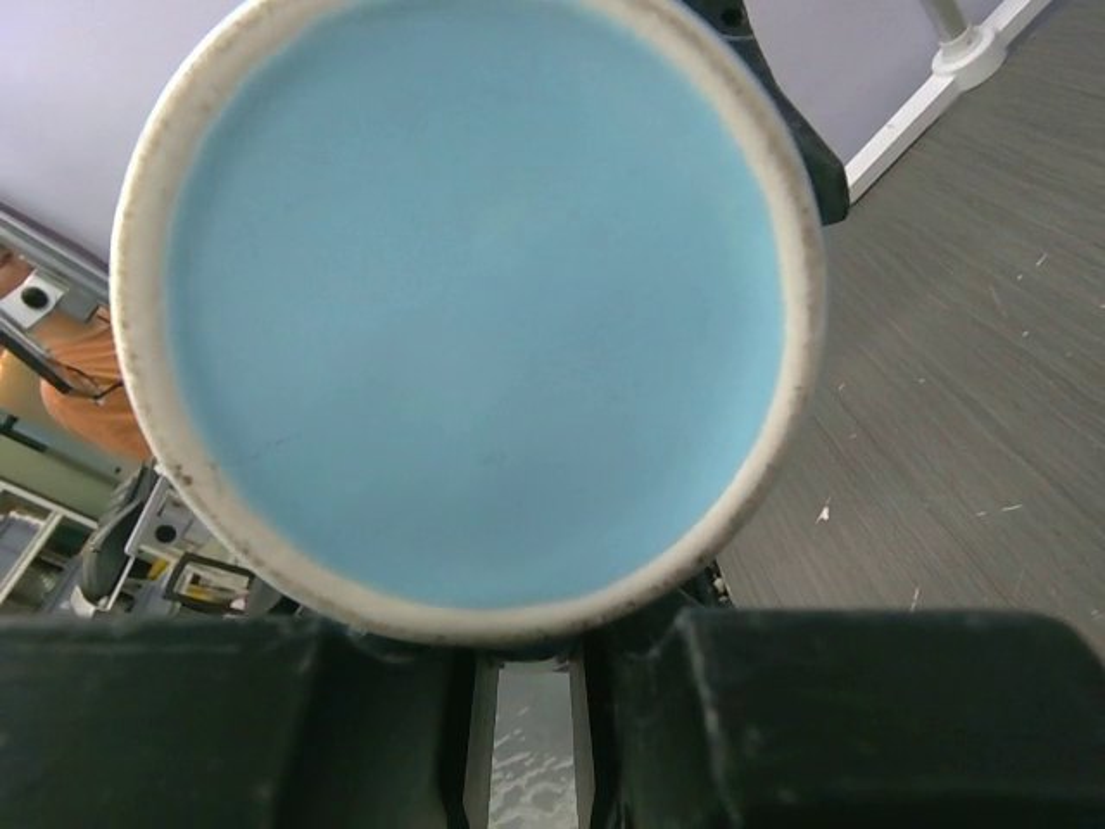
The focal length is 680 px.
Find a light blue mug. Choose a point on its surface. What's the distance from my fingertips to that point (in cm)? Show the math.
Where the fingertips would meet: at (533, 503), depth ~ 14.9 cm
Light blue mug: at (470, 266), depth ~ 7.3 cm
Ahead = object depth - fingertip depth = 7.3 - 14.9 = -7.6 cm
Right of the fingertips ~ -0.6 cm
Down from the fingertips ~ -3.5 cm
Distance = sqrt(ahead**2 + right**2 + down**2) = sqrt((-7.6)**2 + (-0.6)**2 + (-3.5)**2) = 8.4 cm
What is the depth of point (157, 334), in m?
0.071
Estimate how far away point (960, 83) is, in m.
0.654
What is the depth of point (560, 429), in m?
0.074
